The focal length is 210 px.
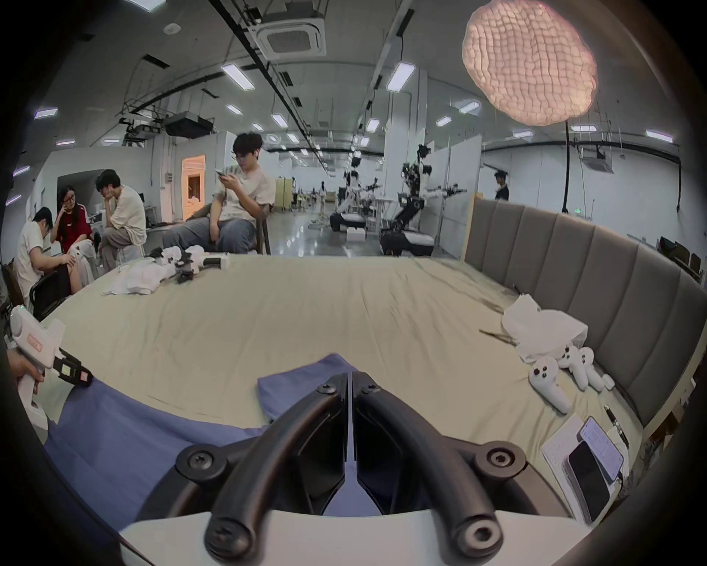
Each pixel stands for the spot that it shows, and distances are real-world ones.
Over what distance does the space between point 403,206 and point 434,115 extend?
19.067 ft

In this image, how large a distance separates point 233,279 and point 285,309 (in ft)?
0.971

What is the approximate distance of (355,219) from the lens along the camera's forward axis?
152.99 inches

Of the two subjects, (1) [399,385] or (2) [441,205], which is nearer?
(1) [399,385]

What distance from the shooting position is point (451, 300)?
607mm

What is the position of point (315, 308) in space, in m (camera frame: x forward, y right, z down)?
(0.524, -0.097, 0.062)

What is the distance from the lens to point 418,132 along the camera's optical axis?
15.573ft

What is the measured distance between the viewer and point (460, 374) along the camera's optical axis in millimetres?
337

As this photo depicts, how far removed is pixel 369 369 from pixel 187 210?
26.158 ft

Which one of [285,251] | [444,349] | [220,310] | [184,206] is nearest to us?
[444,349]

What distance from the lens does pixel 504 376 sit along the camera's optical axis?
323 millimetres

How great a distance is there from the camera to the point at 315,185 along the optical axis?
6.593m

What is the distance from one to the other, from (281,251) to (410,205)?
1.851m

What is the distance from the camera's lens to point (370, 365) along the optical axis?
35.8 cm

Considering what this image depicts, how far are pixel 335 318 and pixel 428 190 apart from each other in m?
2.507

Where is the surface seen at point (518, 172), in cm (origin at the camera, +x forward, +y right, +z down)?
(530.5, 594.9, -401.9)

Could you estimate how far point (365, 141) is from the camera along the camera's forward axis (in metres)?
6.172

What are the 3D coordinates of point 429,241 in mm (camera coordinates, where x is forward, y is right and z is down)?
(2528, 969, -541)

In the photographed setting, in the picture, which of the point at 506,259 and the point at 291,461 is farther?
the point at 506,259

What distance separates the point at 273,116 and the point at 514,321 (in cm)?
816.6

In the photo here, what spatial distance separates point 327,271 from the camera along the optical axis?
777mm

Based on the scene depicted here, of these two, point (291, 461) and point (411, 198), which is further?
point (411, 198)

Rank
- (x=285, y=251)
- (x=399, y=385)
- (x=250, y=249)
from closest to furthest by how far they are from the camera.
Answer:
1. (x=399, y=385)
2. (x=250, y=249)
3. (x=285, y=251)
